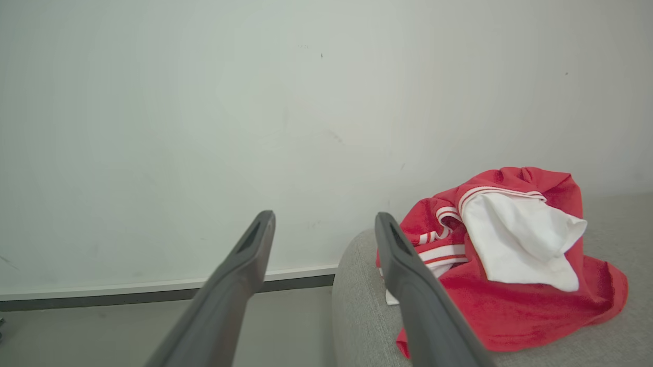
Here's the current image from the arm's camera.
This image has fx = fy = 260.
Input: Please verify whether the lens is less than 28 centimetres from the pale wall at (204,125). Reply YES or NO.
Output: NO
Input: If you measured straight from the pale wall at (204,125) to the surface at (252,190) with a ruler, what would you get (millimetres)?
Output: 169 millimetres
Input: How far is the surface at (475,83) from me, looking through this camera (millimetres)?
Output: 548 millimetres
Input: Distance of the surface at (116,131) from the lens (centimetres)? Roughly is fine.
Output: 53 centimetres
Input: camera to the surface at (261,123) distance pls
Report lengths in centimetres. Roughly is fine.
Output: 55 centimetres
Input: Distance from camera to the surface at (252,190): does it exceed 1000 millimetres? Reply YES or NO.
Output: NO
